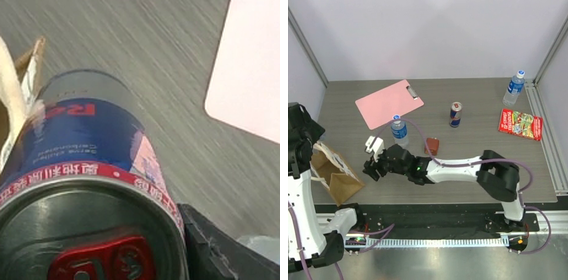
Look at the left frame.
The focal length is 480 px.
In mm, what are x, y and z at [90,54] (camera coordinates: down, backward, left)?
(-91, -514, 54)

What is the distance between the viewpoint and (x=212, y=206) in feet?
1.790

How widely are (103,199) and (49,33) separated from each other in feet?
1.371

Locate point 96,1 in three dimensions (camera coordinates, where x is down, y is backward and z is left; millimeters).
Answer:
(-149, -524, 48)

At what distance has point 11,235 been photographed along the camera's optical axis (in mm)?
109

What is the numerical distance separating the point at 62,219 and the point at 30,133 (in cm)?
4.4

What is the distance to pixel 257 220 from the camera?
1.852 ft

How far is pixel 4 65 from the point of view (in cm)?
24.4

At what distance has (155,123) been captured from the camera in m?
0.532

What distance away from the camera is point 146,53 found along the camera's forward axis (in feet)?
1.767

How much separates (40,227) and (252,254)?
47 millimetres

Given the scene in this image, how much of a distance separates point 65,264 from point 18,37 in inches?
16.35

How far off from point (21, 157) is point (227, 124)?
0.456 meters

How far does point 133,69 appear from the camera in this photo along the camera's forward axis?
530mm

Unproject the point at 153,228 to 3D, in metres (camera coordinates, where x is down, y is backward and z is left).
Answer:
(0.021, -0.114, -0.003)

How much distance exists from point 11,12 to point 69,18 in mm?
61

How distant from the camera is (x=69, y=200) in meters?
0.110

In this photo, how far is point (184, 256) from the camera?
11.6 centimetres
